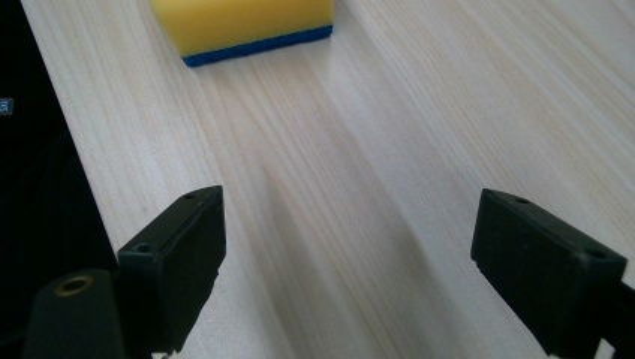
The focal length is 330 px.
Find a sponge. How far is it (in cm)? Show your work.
Pixel: (219, 30)
Opposite edges: (166, 33), (330, 33)
Size in the image = 330 − 166 = 164 px
Actual size ≈ 6.9 cm
Depth = focal length × actual size / size in the image = 330 × 6.9 / 164 = 13.9 cm
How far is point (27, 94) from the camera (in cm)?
25.1
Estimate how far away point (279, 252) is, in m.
0.128
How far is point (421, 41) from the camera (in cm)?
15.0
